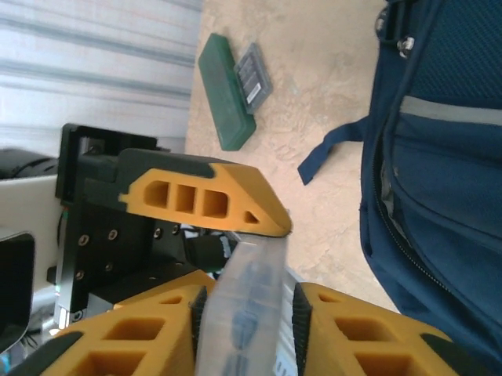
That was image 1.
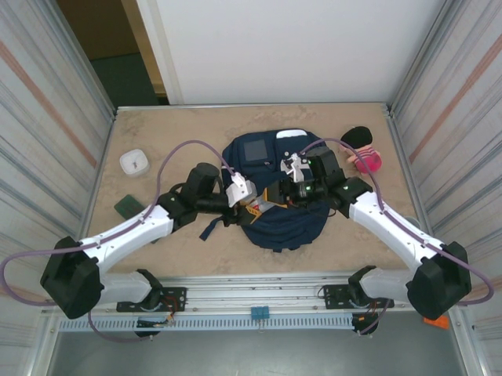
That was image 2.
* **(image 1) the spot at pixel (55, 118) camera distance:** 603 mm
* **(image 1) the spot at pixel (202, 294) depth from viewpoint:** 83 mm
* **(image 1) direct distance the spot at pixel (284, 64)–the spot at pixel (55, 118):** 476 mm
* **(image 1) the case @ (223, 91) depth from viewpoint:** 485 mm
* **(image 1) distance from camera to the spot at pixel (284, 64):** 395 mm
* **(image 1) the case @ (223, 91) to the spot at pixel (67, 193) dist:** 382 mm
